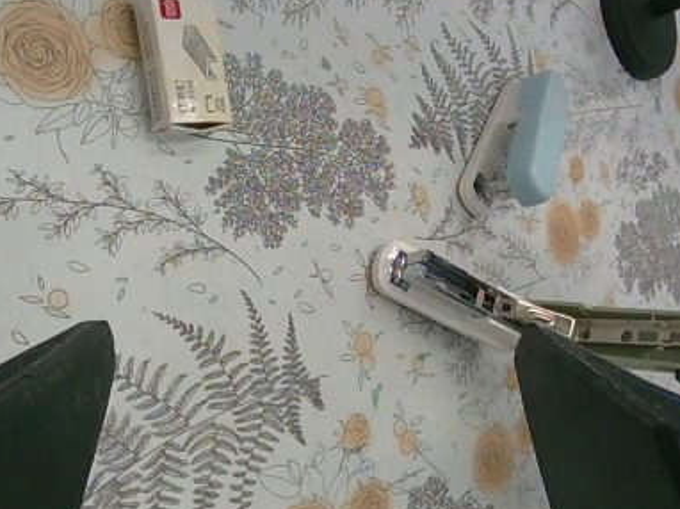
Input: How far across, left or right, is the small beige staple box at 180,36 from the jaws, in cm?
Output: left 5.6 cm
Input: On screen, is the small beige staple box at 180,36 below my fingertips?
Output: no
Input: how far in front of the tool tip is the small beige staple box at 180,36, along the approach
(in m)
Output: approx. 0.163 m
